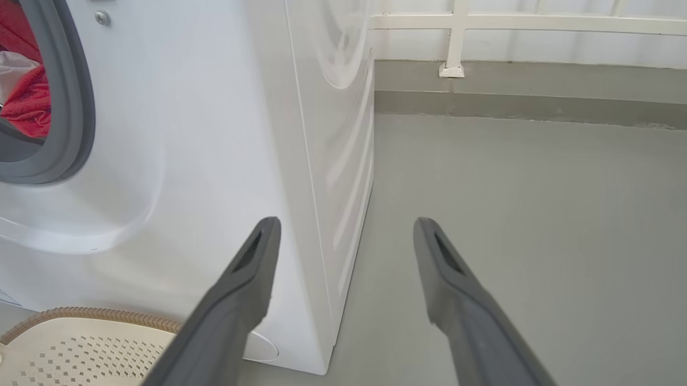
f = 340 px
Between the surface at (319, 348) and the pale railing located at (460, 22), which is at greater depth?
The pale railing located at (460, 22).

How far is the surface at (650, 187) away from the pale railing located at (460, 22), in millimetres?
651 mm.

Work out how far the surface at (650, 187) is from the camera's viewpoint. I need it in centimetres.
73.2 cm.

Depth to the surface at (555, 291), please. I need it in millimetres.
547 mm.

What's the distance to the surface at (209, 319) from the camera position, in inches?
2.7 in.

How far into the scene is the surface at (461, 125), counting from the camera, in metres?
0.975 m.

